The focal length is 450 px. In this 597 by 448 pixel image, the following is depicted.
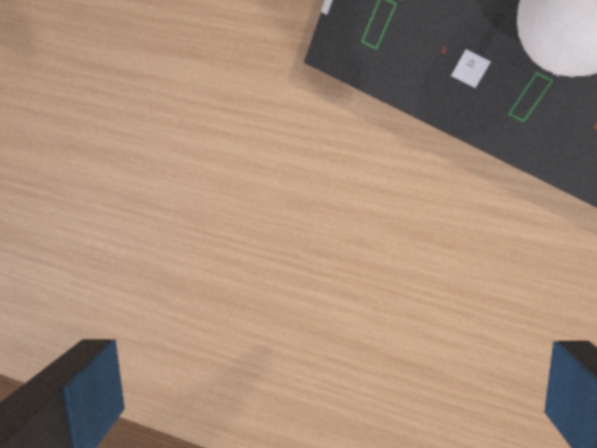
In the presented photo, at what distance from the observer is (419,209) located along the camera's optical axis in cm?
23.9

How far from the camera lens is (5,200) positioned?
34.0cm

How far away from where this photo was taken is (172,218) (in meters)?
0.30

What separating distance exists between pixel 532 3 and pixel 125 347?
0.37 metres

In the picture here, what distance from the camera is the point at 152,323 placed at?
1.180 feet

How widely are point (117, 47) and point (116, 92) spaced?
0.03 meters

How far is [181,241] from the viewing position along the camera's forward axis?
305 millimetres

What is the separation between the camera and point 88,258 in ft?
1.13

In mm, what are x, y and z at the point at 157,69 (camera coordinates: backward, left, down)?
(-249, 75, -82)

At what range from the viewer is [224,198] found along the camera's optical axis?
277 millimetres

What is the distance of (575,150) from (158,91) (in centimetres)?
20.9

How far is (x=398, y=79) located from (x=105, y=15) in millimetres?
156

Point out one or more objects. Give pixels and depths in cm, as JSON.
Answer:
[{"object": "book", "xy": [569, 133], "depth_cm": 18.8}, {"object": "ball", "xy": [593, 3], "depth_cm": 13.2}]

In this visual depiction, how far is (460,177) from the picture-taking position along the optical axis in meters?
0.22

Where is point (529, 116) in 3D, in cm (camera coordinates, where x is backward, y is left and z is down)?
(-19.0, -9.8, -4.6)
